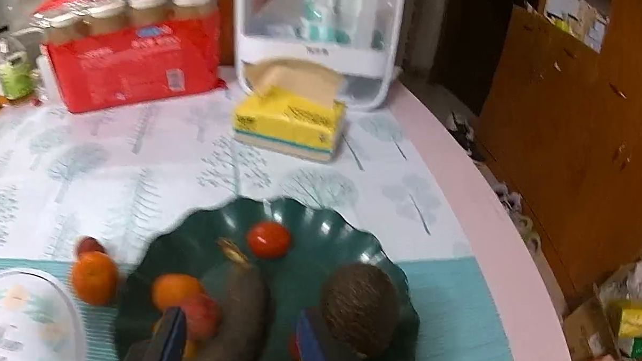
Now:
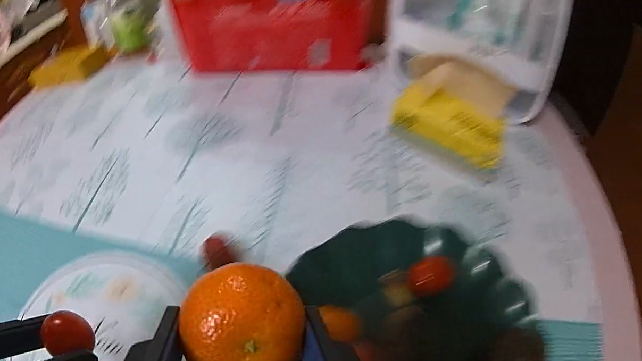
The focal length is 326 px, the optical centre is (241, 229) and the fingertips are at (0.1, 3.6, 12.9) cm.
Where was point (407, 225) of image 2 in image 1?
[247, 201]
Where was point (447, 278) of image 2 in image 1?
[286, 239]
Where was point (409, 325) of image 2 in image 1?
[251, 281]
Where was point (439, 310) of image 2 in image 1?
[284, 266]
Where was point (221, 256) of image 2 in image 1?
[88, 255]
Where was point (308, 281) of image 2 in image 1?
[162, 260]
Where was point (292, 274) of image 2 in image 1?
[147, 257]
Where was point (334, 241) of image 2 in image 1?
[182, 224]
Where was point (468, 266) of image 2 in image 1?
[307, 227]
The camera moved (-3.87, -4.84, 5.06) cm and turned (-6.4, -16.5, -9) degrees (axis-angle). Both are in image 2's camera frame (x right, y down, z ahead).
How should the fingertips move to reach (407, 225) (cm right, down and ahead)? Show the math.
In image 1: (247, 201)
Lens distortion: too large to triangulate
Depth ~ 24.3 cm
Right of the camera ~ 13.7 cm
Down from the camera ~ -0.3 cm
From the fingertips = (right, down, depth) - fingertips = (13.7, -0.3, 24.3) - (0.1, 3.6, 12.9) = (13.6, -3.9, 11.4) cm
Would the fingertips close on that exact spot? no
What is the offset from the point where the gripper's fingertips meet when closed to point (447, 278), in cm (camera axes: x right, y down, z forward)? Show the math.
In image 1: (286, 239)
Lens distortion: too large to triangulate
Depth ~ 20.8 cm
Right of the camera ~ 15.5 cm
Down from the camera ~ 3.7 cm
From the fingertips = (right, down, depth) - fingertips = (15.5, 3.7, 20.8) - (0.1, 3.6, 12.9) = (15.4, 0.1, 7.9) cm
Would the fingertips close on that exact spot? no
